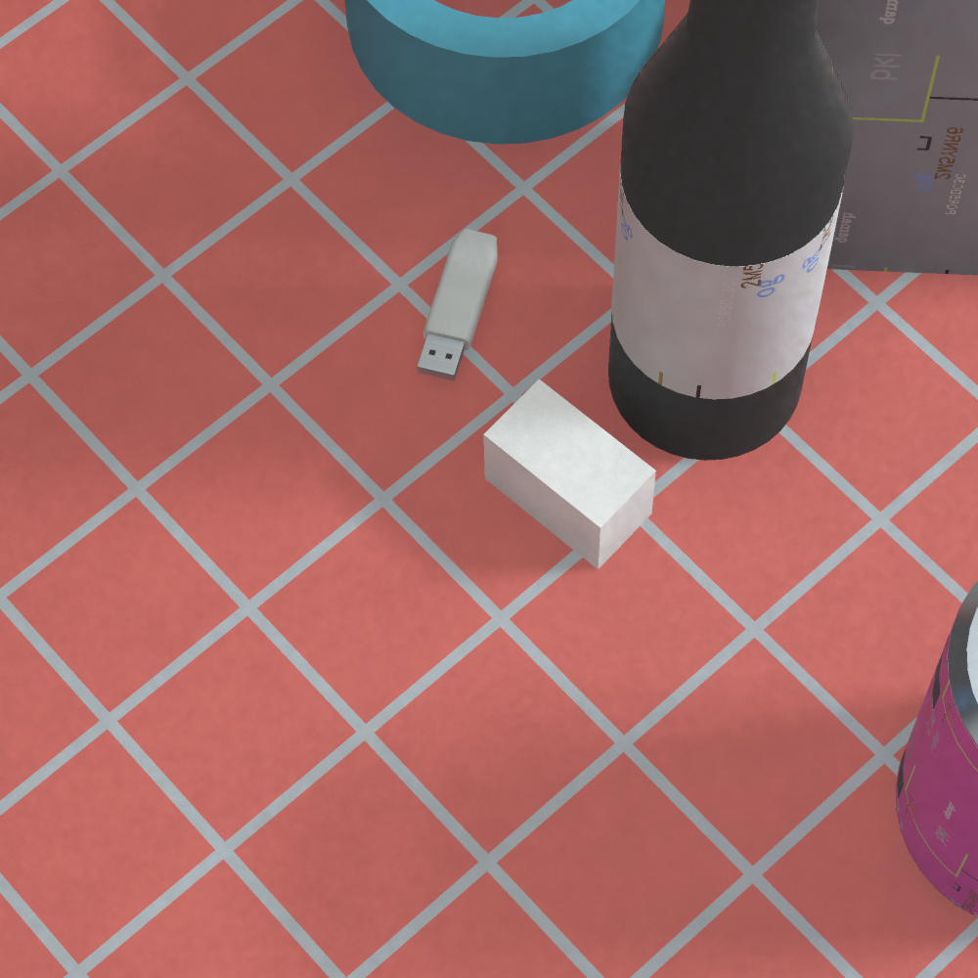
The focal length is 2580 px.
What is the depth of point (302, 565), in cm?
77.1
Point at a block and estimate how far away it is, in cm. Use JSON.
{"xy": [568, 473], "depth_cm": 75.0}
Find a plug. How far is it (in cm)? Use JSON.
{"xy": [458, 303], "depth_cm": 80.0}
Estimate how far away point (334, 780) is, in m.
0.742
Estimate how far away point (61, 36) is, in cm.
85.6
